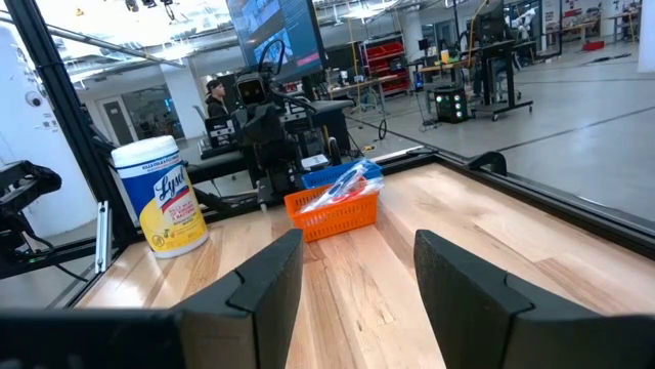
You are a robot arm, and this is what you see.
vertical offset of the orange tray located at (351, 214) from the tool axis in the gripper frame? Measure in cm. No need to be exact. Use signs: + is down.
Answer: 17
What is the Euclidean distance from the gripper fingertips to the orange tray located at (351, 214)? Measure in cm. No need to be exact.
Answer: 42
